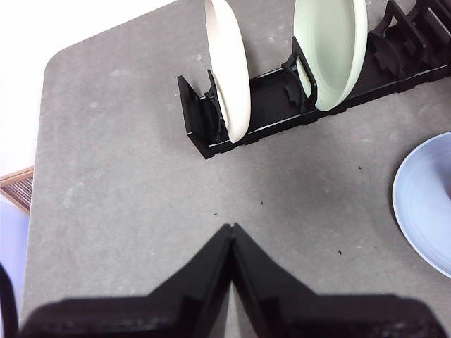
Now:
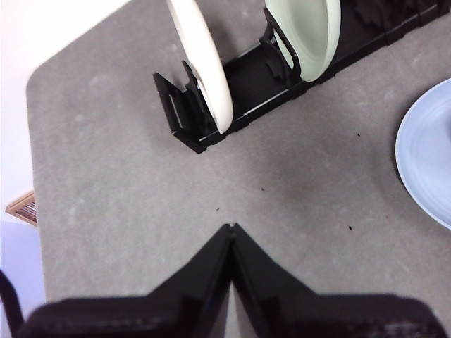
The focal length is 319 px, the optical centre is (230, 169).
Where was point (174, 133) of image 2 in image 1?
[189, 134]
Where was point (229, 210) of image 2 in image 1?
[226, 217]
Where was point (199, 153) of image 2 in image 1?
[206, 159]
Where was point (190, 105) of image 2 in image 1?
[206, 112]
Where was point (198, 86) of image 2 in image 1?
[217, 96]
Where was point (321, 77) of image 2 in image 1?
[334, 109]
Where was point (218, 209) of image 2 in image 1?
[215, 214]
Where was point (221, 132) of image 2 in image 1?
[233, 141]
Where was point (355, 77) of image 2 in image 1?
[364, 115]
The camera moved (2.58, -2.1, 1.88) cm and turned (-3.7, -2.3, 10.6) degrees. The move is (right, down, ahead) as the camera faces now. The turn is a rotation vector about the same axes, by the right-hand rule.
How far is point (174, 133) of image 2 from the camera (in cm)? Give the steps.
In image 1: (189, 134)
Lens distortion: small
Without the rotation = (189, 134) rotated by (3.7, 2.3, -10.6) degrees = (194, 120)
Parallax in x = 194 - 174 = 20 px
Pixels from centre = 194 - 230 = -36 px
Depth = (focal length * move right - pixels from centre * move ahead) / parallax = (319 * 2.58 - (-36) * 1.88) / 20 = (823.02 - (-67.68)) / 20 = 890.7 / 20 = 44.5 cm
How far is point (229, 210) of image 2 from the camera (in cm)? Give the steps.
In image 1: (226, 217)
Lens distortion: small
Without the rotation = (226, 217) rotated by (3.7, 2.3, -10.6) degrees = (246, 195)
Parallax in x = 246 - 229 = 17 px
Pixels from centre = 246 - 230 = 16 px
Depth = (focal length * move right - pixels from centre * move ahead) / parallax = (319 * 2.58 - 16 * 1.88) / 17 = (823.02 - 30.08) / 17 = 792.94 / 17 = 46.6 cm
